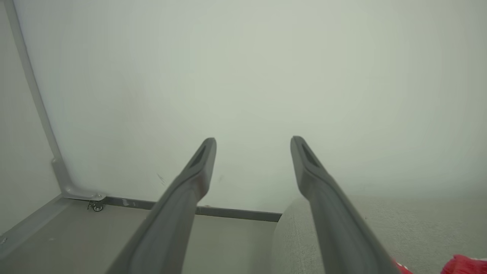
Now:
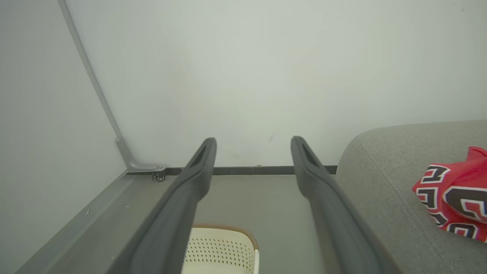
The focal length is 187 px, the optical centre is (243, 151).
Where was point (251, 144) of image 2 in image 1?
hidden
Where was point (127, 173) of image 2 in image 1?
[61, 198]
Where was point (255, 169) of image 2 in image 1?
[204, 208]
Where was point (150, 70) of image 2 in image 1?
[99, 95]
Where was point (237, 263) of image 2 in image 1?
out of view
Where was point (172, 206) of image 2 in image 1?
on the gripper
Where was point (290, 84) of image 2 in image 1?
[242, 132]
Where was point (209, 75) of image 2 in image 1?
[161, 110]
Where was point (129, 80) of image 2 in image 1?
[75, 100]
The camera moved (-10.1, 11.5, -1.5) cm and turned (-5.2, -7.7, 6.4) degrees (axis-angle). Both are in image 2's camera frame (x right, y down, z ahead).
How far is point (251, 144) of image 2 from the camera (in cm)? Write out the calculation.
In image 1: hidden, so can't triangulate
Depth ~ 89.0 cm
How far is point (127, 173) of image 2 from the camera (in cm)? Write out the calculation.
In image 1: (61, 198)
Lens distortion: too large to triangulate
Depth ~ 103.6 cm
